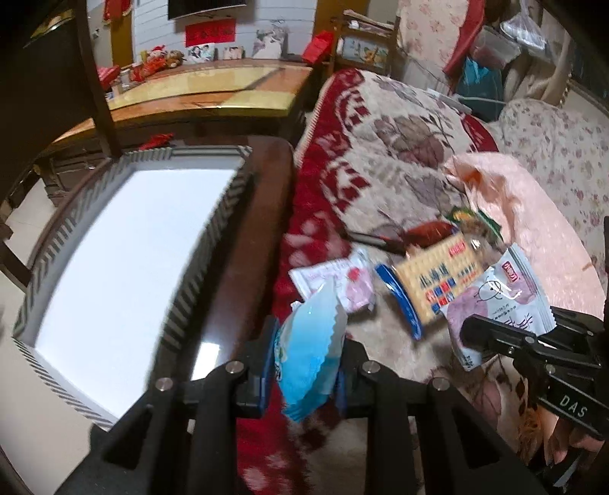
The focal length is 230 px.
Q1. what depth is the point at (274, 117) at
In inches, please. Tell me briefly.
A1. Roughly 18.3in.

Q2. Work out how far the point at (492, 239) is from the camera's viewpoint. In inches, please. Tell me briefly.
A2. Estimated at 9.4in.

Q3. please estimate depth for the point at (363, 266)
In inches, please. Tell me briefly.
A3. Estimated at 8.0in.

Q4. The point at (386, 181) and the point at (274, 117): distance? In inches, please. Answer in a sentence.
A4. My estimate is 12.4in.

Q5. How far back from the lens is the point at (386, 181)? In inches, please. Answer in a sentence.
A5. It's 13.1in away.

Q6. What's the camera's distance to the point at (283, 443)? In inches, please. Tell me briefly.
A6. Maybe 5.5in.

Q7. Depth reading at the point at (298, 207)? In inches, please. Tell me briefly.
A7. Roughly 11.6in from the viewpoint.

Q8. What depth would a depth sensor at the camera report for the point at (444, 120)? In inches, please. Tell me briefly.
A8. Somewhere near 16.3in.

